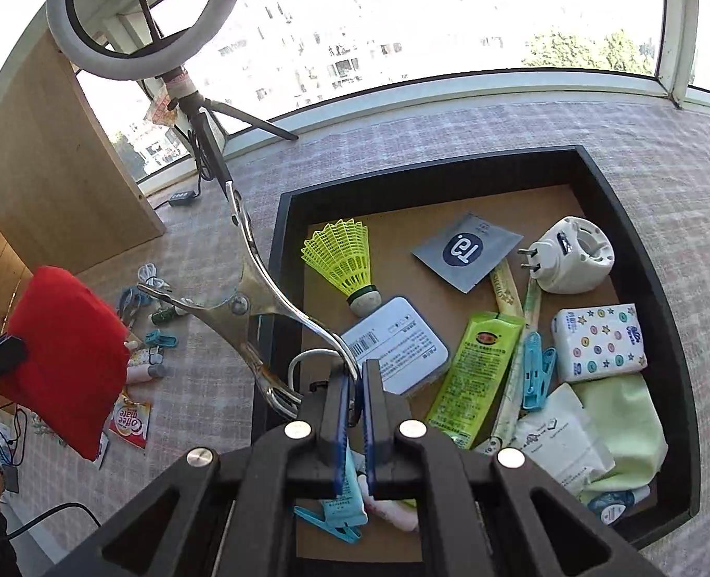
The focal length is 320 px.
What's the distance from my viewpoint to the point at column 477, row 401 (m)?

around 0.195 m

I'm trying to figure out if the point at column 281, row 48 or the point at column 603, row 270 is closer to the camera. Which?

the point at column 603, row 270

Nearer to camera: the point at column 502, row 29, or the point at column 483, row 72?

the point at column 502, row 29

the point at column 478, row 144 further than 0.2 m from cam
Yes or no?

yes

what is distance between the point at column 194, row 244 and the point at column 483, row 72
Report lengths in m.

around 0.508 m

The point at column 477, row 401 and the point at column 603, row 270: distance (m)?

around 0.136 m

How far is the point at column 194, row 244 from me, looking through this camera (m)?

around 0.403 m

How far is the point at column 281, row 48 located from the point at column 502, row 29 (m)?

around 0.333 m

